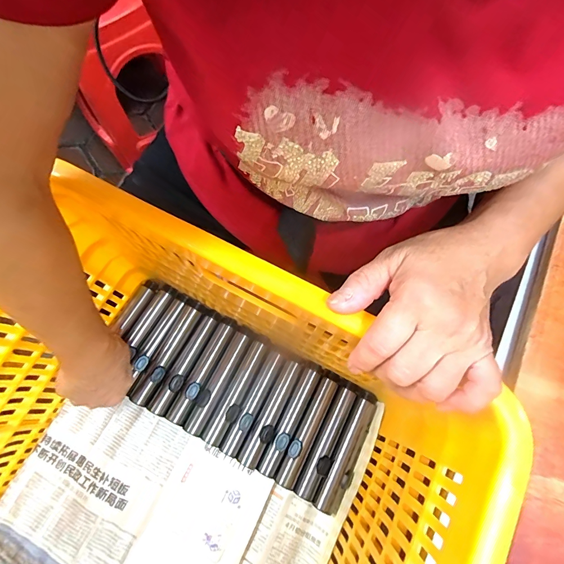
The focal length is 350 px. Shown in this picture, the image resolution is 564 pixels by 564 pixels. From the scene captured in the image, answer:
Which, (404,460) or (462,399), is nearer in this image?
(462,399)

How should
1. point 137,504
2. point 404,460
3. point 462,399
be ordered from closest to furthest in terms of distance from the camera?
1. point 462,399
2. point 404,460
3. point 137,504

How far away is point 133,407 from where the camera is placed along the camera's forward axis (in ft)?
1.528

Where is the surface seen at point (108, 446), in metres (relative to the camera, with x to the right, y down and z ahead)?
(-0.225, 0.213, 0.452)

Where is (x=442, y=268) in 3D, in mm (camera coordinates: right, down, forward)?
(98, -8, 213)

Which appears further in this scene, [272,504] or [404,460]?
[272,504]

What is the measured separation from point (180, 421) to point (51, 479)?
17.9 cm

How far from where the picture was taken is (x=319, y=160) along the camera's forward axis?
0.550 feet

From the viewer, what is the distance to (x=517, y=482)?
0.680 feet

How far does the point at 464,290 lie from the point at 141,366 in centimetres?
40.4

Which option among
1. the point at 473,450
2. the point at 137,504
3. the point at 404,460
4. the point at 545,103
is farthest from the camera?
the point at 137,504

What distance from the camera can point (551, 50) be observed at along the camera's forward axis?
14.0 cm

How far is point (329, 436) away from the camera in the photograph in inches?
17.53

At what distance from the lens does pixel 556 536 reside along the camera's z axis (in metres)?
0.250

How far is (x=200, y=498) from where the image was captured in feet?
1.436

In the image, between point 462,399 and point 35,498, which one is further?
point 35,498

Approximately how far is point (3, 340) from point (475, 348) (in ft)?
1.341

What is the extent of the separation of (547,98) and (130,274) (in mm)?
455

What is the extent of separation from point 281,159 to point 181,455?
1.381ft

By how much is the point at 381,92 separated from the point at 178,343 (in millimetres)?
406

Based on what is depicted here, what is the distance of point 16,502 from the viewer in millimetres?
436

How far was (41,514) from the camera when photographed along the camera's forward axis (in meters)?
0.429

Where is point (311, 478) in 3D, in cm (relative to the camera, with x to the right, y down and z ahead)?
(3.7, 24.4, 43.1)
